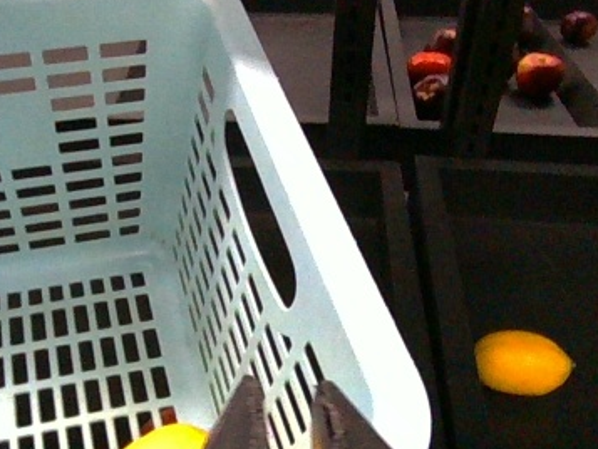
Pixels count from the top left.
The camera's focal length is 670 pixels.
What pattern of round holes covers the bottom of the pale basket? The holes in the bottom of the basket are rectangular, not round.
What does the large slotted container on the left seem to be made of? It seems to be made of plastic.
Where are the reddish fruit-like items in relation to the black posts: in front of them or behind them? Behind the black posts
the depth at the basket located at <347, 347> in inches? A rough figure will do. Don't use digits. Nine inches.
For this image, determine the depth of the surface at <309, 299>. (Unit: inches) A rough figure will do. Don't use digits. Ten inches.
